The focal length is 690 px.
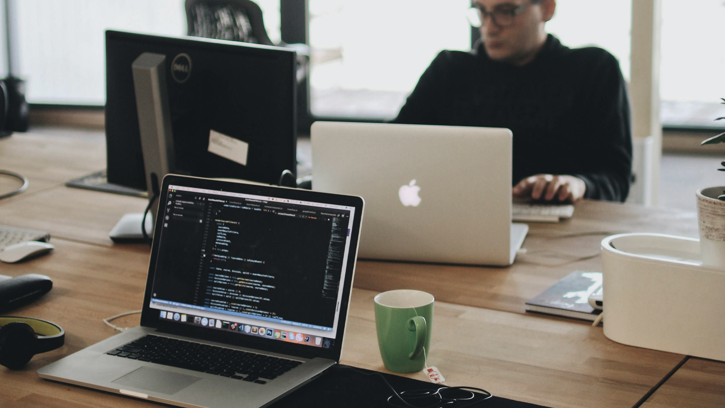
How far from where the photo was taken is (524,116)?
7.36 ft

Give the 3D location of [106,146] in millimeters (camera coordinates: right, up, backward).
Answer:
(-625, 140, -1682)

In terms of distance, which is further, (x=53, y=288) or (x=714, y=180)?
(x=714, y=180)

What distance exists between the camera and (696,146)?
508 cm

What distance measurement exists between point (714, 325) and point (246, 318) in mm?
690

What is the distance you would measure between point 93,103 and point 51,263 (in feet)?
17.2

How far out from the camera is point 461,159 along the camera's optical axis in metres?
1.34

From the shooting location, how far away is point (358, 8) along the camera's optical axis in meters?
5.32

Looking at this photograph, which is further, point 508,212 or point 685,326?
point 508,212

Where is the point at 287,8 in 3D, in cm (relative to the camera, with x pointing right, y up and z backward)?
(-59, 152, -536)

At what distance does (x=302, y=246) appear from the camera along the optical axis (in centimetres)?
103

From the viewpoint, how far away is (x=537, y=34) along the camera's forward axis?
7.34ft

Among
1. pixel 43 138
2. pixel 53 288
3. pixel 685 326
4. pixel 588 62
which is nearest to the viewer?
pixel 685 326

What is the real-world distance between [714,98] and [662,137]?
0.44 meters

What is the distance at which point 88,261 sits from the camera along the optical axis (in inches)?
58.1

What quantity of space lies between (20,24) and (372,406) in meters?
6.51

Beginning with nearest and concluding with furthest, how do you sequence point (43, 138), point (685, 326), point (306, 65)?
point (685, 326)
point (43, 138)
point (306, 65)

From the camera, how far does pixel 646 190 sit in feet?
8.84

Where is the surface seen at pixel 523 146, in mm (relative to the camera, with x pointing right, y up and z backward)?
(525, 186, -2242)

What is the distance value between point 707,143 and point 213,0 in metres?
3.52

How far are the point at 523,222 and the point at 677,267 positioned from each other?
0.68 meters

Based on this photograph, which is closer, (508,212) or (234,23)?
(508,212)

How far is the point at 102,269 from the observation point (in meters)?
1.43
